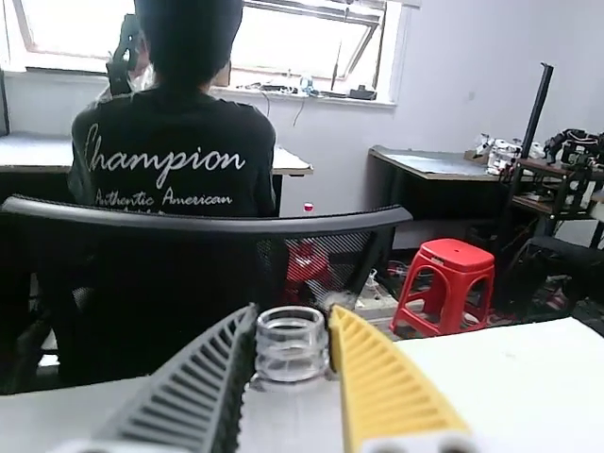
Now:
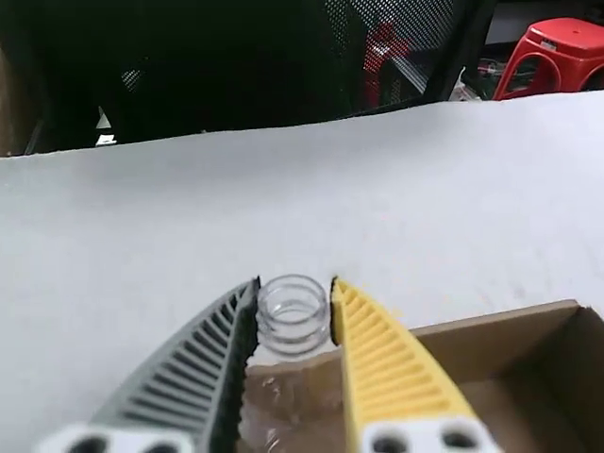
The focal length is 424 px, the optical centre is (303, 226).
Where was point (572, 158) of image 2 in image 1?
[431, 368]
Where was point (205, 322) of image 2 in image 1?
on the gripper
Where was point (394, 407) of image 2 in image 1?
on the gripper
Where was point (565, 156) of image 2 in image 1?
[426, 366]
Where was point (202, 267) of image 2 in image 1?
out of view
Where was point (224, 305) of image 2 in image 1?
on the gripper
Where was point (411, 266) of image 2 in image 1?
out of view
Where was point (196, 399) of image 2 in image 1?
on the gripper
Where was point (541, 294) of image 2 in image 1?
out of view
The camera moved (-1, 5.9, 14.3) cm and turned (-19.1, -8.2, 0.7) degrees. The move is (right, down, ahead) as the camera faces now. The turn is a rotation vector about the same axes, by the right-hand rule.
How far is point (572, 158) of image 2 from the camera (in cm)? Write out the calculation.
In image 1: (431, 368)
Lens distortion: small
Corrected for the turn = (431, 368) rotated by (19.1, 8.2, -0.7) degrees = (493, 223)
Parallax in x = 493 - 572 = -79 px
Pixels from centre = 493 - 303 = 190 px
Depth = (focal length × move right - pixels from centre × move ahead) / parallax = (424 × (-1) - 190 × 14.3) / (-79) = (-424 - 2717) / (-79) = -3141 / (-79) = 39.8 cm
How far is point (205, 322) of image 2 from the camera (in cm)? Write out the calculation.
In image 1: it moves with the camera, so can't triangulate
Depth by eye ≈ 11.1 cm
